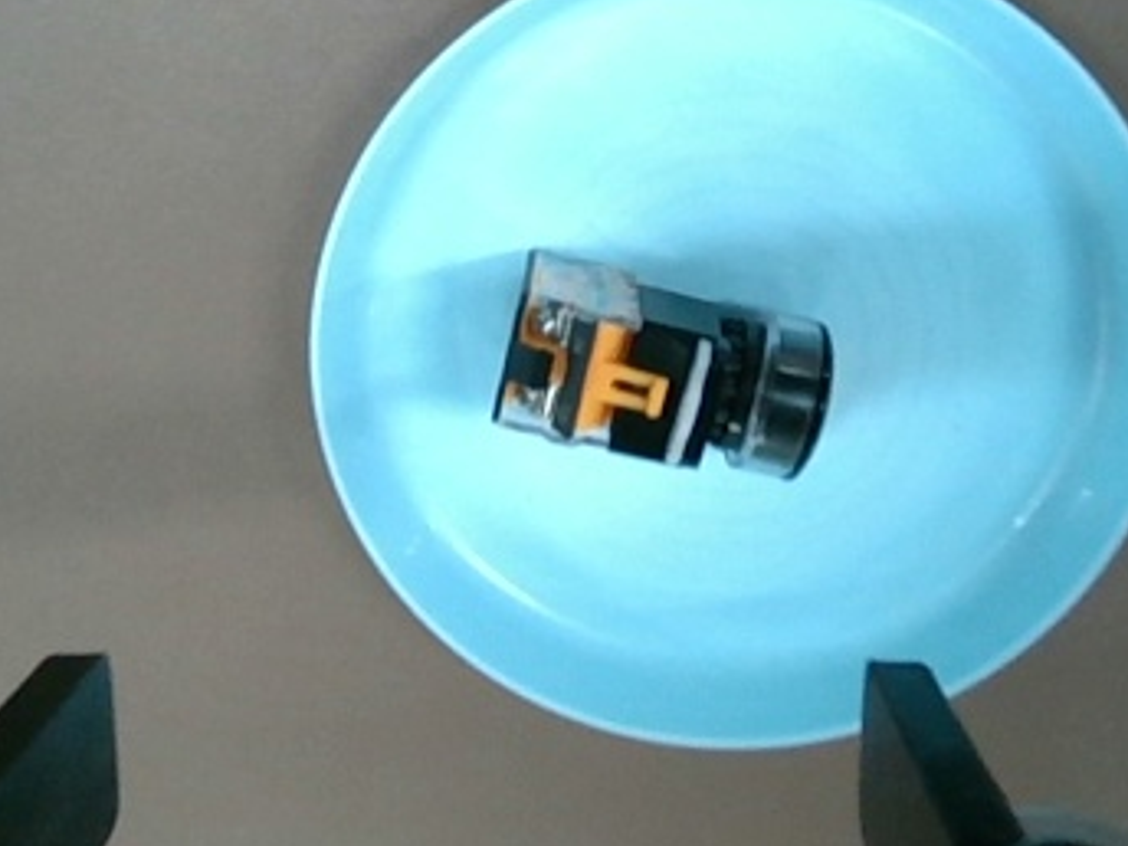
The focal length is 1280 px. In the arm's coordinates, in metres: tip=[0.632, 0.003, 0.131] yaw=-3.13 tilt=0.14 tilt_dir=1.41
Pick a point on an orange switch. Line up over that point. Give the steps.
Orange switch: pixel (660, 368)
Going straight down, the gripper lands at: (528, 448)
Offset right in the image ≈ 0.027 m
Offset up in the image ≈ 0.018 m
Image right, in the arm's axes = (cos(yaw), sin(yaw)) = (cos(-3.13), sin(-3.13)) = (-1.000, -0.012)
Image up, in the arm's axes = (-sin(yaw), cos(yaw)) = (0.012, -1.000)
Move = offset right × image right + offset up × image up = 0.027 × (-1.000, -0.012) + 0.018 × (0.012, -1.000) = (-0.027, -0.018) m
Target = tip + move = (0.632, 0.003) + (-0.027, -0.018) = (0.605, -0.015) m
Distance to move = √((-0.027)² + (-0.018)²) = 0.032 m
Lined up before the move (within 0.02 m)? 0.032 ≥ 0.02, so no
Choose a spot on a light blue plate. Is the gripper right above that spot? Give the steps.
Light blue plate: pixel (952, 109)
Going straight down, the gripper lands at: (528, 448)
Offset right in the image ≈ 0.090 m
Offset up in the image ≈ 0.065 m
Image right, in the arm's axes = (cos(yaw), sin(yaw)) = (cos(-3.13), sin(-3.13)) = (-1.000, -0.012)
Image up, in the arm's axes = (-sin(yaw), cos(yaw)) = (0.012, -1.000)
Move = offset right × image right + offset up × image up = 0.090 × (-1.000, -0.012) + 0.065 × (0.012, -1.000) = (-0.089, -0.066) m
Target = tip + move = (0.632, 0.003) + (-0.089, -0.066) = (0.543, -0.063) m
Distance to move = √((-0.089)² + (-0.066)²) = 0.111 m
Lined up (within 0.02 m)? 0.111 ≥ 0.02, so no
